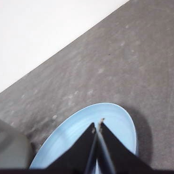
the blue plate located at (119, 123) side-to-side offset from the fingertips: Right 3.2 cm
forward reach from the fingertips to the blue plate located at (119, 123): 15.4 cm
